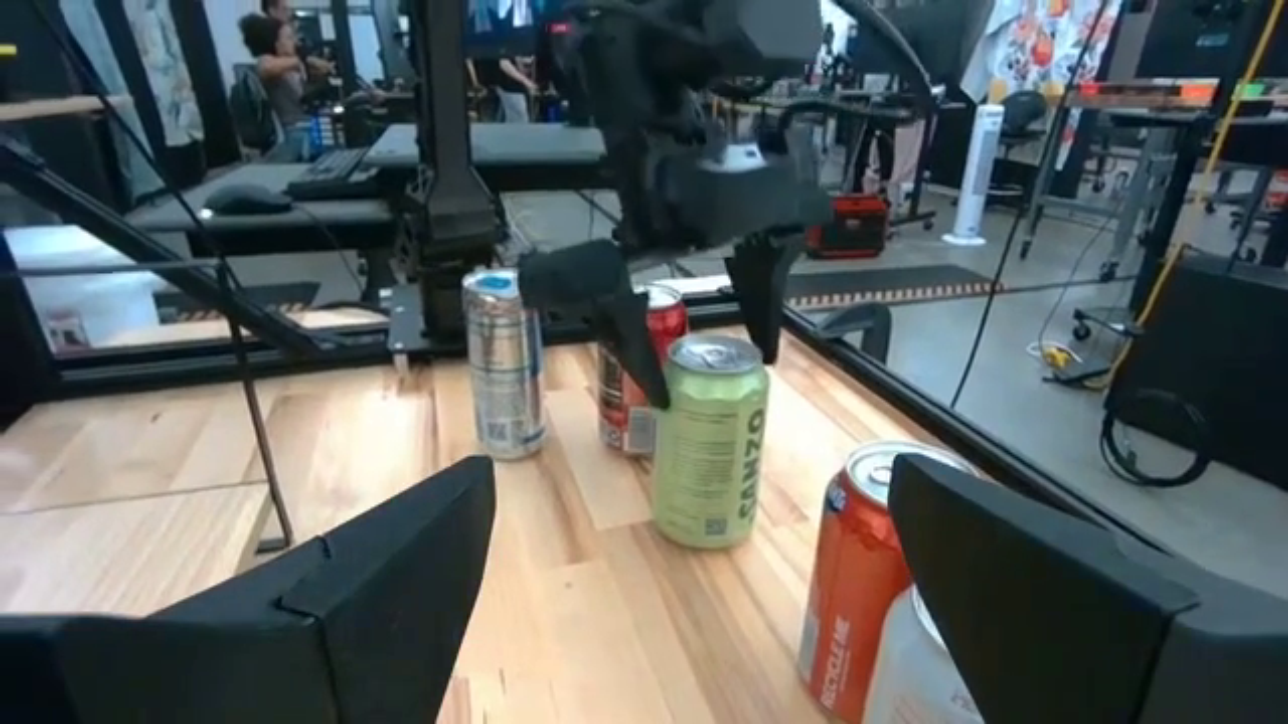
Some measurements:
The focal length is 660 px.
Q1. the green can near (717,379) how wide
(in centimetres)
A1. Edge to edge, the green can near (717,379) spans 6.0 centimetres.

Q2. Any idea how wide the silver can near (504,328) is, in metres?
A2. From the image, the width of the silver can near (504,328) is estimated at 0.050 metres.

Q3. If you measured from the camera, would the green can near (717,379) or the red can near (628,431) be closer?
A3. Comparing the green can near (717,379) and the red can near (628,431), the smaller distance from the camera belongs to the green can.

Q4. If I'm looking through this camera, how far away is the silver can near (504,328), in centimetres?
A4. Along the camera's viewing axis, the silver can near (504,328) is 45.1 centimetres out.

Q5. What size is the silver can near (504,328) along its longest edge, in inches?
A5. The maximum extent of the silver can near (504,328) is roughly 5.5 inches.

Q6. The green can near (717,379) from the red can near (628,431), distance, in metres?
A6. The real-world distance between the green can near (717,379) and the red can near (628,431) is approximately 0.140 metres.

